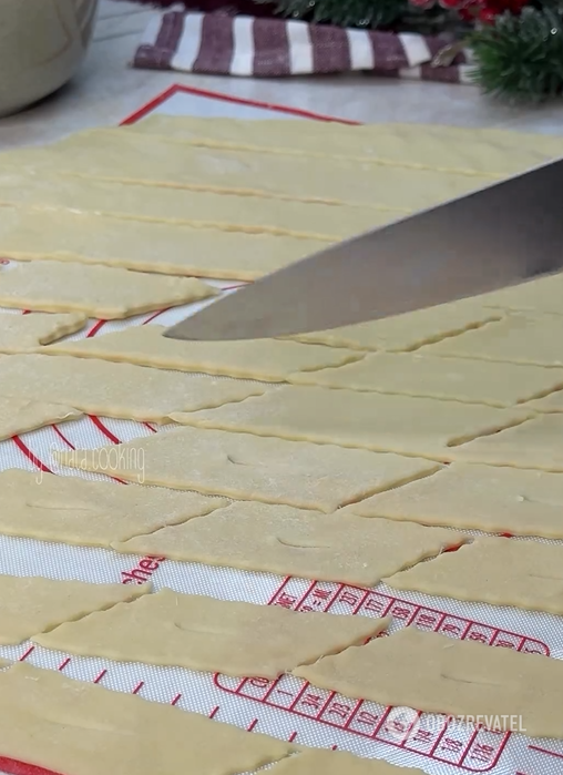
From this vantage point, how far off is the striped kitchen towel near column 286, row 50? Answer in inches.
It's roughly 51.5 in from the lens.

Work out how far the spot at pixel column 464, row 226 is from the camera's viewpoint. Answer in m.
0.888 m or so.

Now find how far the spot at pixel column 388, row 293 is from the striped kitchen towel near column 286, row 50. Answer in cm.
approx 48.3 cm

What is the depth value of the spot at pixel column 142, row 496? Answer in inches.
35.2 in.

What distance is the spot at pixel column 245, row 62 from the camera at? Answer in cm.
I'd say 130.8 cm.

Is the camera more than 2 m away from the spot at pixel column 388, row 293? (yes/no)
No.

